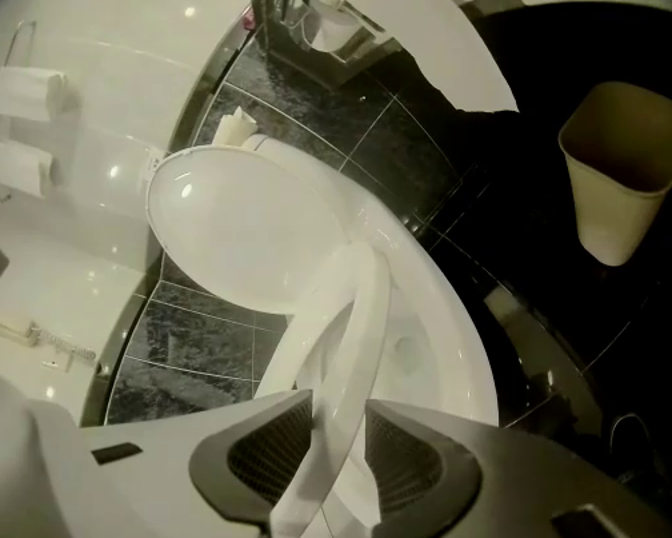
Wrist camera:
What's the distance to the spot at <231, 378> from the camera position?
approx. 54.7cm
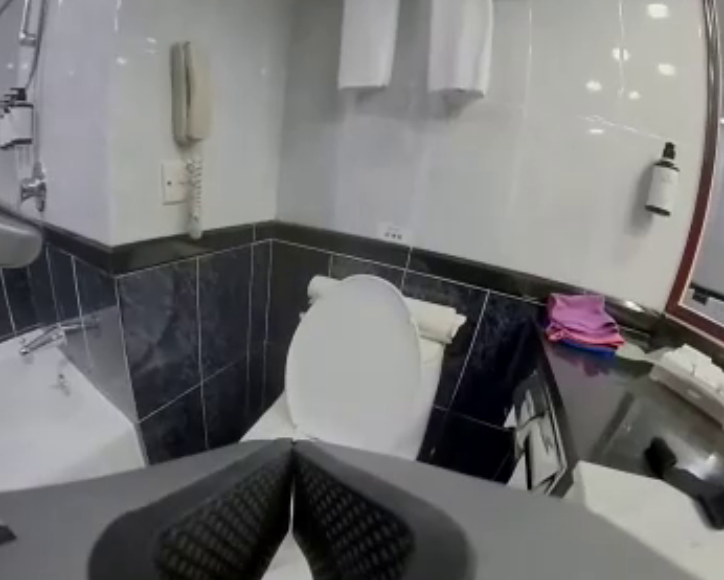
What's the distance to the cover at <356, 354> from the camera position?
approx. 78.4cm
